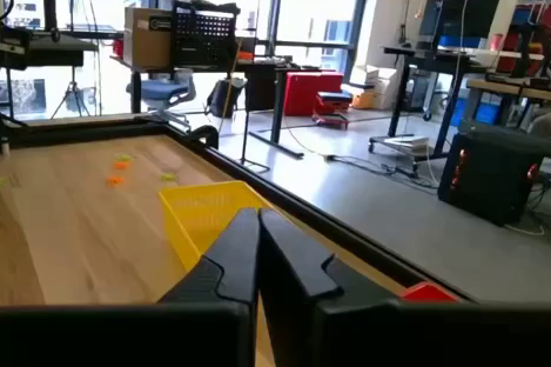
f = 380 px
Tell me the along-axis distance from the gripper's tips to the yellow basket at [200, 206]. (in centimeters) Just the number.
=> 31.2
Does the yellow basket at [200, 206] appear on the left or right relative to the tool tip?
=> left
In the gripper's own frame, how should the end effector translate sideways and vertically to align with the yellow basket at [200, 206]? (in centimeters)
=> left 4.1; down 15.8
